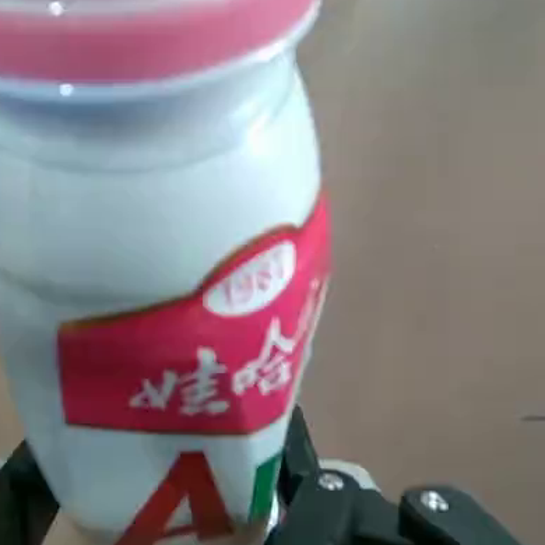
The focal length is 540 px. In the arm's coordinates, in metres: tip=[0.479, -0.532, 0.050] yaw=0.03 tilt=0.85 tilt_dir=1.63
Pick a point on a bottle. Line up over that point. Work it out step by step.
Bottle: at (141, 220)
Going straight down, the gripper lands at: (188, 486)
Offset right in the picture ≈ 0.007 m (as if seen from straight overhead; perspective puts the point's pixel left of the landing spot)
Offset up in the picture ≈ -0.026 m (as if seen from straight overhead; perspective puts the point's pixel above the landing spot)
Picture right, in the arm's axes = (cos(yaw), sin(yaw)) = (cos(0.03), sin(0.03)) = (1.000, 0.030)
Picture up, in the arm's axes = (-sin(yaw), cos(yaw)) = (-0.030, 1.000)
Move = offset right × picture right + offset up × picture up = 0.007 × (1.000, 0.030) + (-0.026) × (-0.030, 1.000) = (0.008, -0.026) m
New position = tip + move = (0.479, -0.532) + (0.008, -0.026) = (0.487, -0.558) m
Length of the move = √(0.008² + (-0.026)²) = 0.027 m
Lined up before the move (within 0.02 m)? 0.027 ≥ 0.02, so no
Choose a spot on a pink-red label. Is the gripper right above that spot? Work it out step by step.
Pink-red label: at (207, 362)
Going straight down, the gripper lands at: (188, 486)
Offset right in the picture ≈ 0.013 m
Offset up in the picture ≈ -0.031 m (as if seen from straight overhead; perspective puts the point's pixel above the landing spot)
Picture right, in the arm's axes = (cos(yaw), sin(yaw)) = (cos(0.03), sin(0.03)) = (1.000, 0.030)
Picture up, in the arm's axes = (-sin(yaw), cos(yaw)) = (-0.030, 1.000)
Move = offset right × picture right + offset up × picture up = 0.013 × (1.000, 0.030) + (-0.031) × (-0.030, 1.000) = (0.014, -0.031) m
New position = tip + move = (0.479, -0.532) + (0.014, -0.031) = (0.493, -0.563) m
Length of the move = √(0.014² + (-0.031)²) = 0.034 m
Lined up (within 0.02 m)? 0.034 ≥ 0.02, so no
